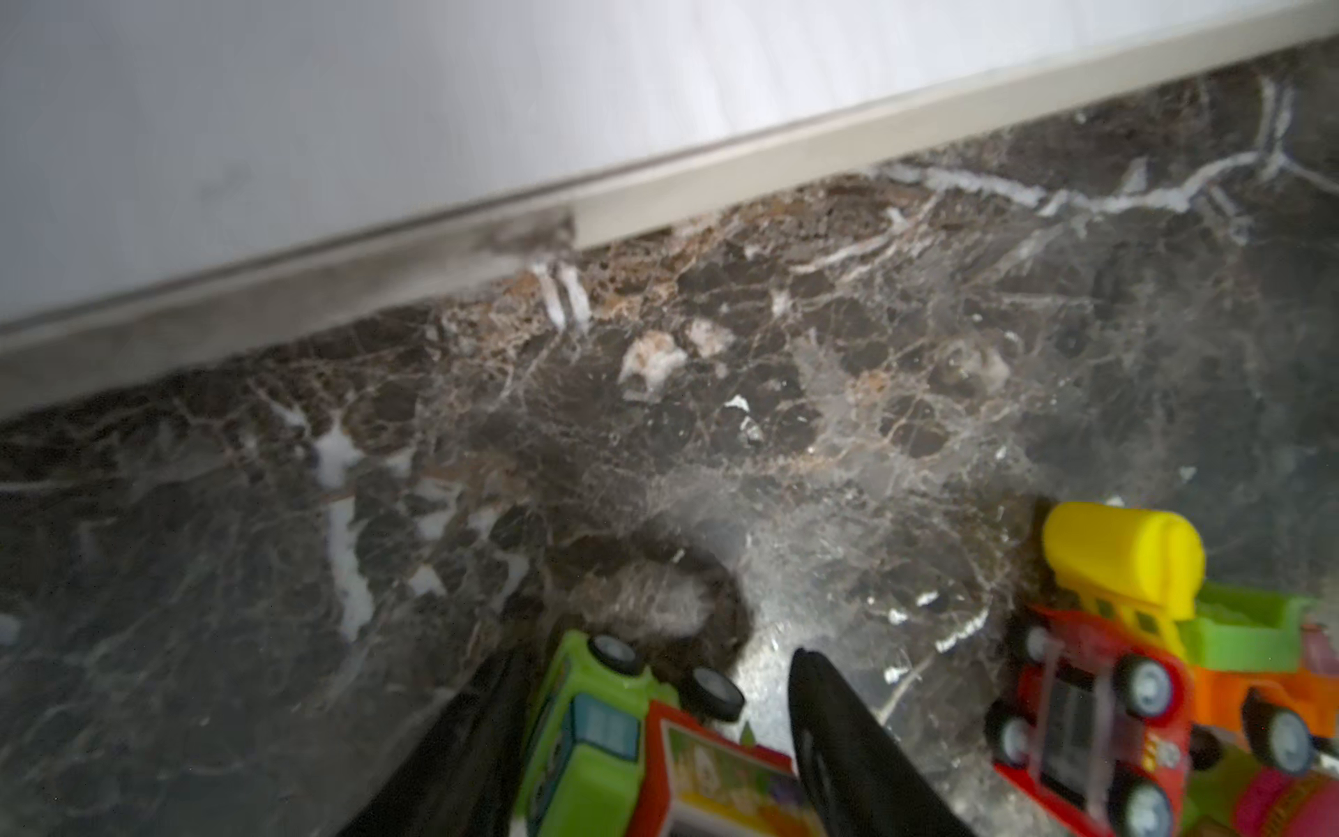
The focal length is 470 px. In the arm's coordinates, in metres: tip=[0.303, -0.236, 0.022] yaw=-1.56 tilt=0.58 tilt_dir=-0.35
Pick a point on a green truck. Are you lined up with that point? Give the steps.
Green truck: pixel (580, 731)
Where the gripper would land: (658, 672)
Gap right in the image: about -0.017 m
Gap up in the image: about 0.003 m
Image right, in the arm's axes = (cos(yaw), sin(yaw)) = (cos(-1.56), sin(-1.56)) = (0.011, -1.000)
Image up, in the arm's axes = (-sin(yaw), cos(yaw)) = (1.000, 0.011)
Move = gap right * image right + gap up * image up = -0.017 * (0.011, -1.000) + 0.003 * (1.000, 0.011) = (0.003, 0.017) m
Target = tip + move = (0.303, -0.236) + (0.003, 0.017) = (0.306, -0.219) m
Distance to move = sqrt(0.003^2 + 0.017^2) = 0.017 m
Lined up (within 0.02 m)? 0.017 < 0.02, so yes
